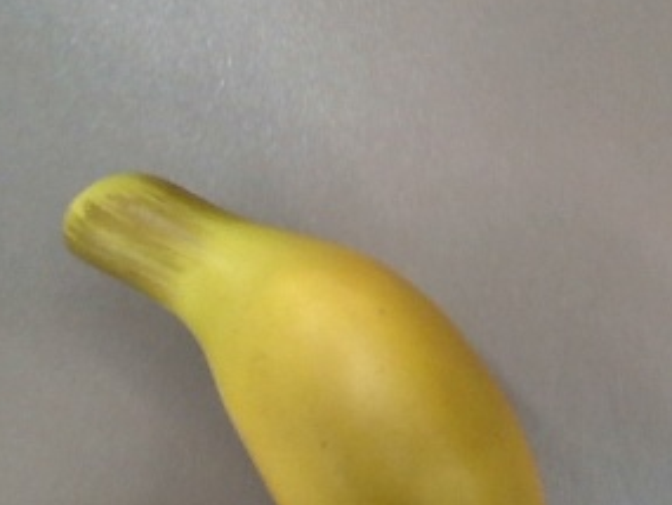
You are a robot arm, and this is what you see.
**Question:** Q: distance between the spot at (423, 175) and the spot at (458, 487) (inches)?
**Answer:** roughly 4.1 inches

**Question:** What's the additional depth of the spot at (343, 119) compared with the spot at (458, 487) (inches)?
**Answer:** roughly 3.5 inches

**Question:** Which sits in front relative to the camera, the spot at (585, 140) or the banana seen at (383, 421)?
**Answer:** the banana seen at (383, 421)

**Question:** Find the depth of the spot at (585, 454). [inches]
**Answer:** roughly 8.6 inches

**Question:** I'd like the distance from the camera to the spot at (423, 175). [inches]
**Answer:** roughly 8.5 inches

